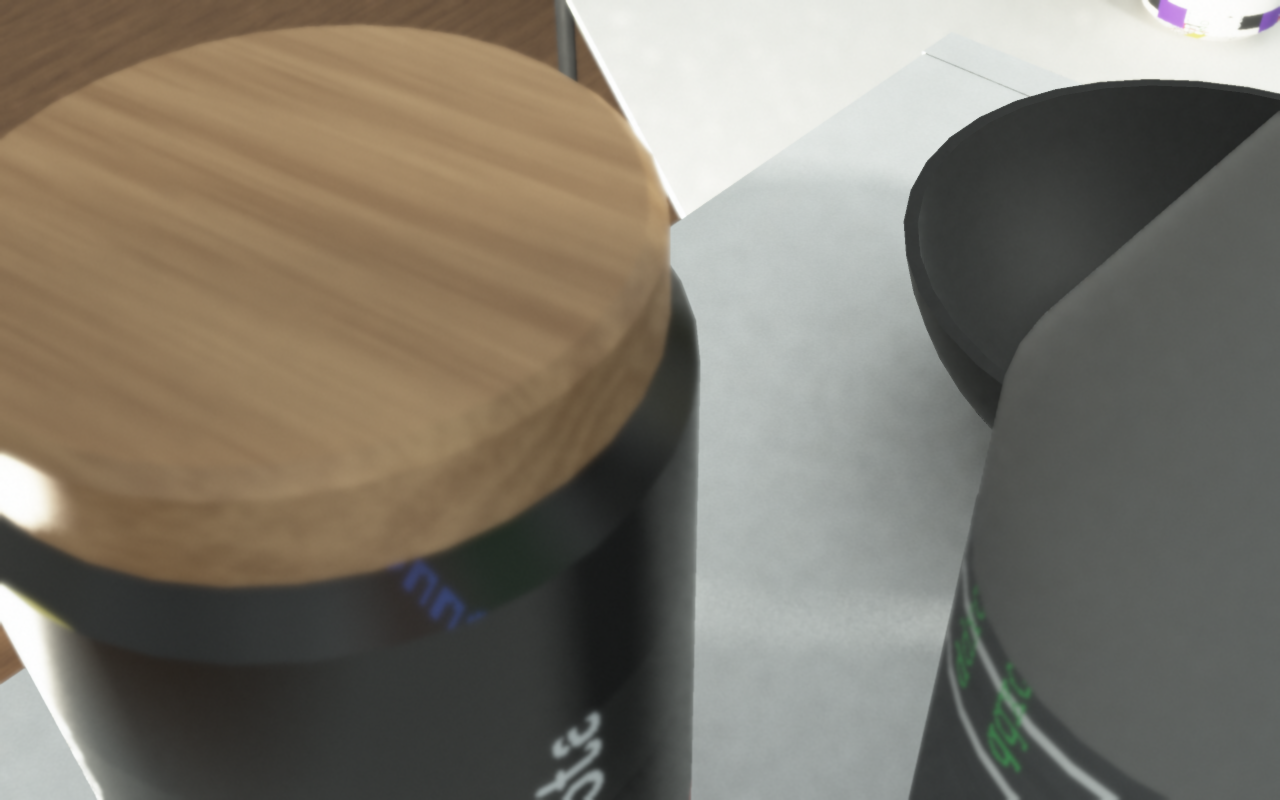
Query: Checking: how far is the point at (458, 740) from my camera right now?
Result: Roughly 14.0 cm from the viewpoint.
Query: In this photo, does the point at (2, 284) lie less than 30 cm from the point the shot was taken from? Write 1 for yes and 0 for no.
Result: 1
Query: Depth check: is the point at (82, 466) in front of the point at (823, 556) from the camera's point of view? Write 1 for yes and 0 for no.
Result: 1
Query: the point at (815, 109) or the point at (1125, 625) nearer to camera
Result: It looks like the point at (1125, 625) is nearer.
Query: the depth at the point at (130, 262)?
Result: Its depth is about 13.5 cm.
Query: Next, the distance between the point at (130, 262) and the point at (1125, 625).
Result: Roughly 9.7 cm in a straight line.
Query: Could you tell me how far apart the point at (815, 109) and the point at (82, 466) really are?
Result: Just about 57.9 cm.
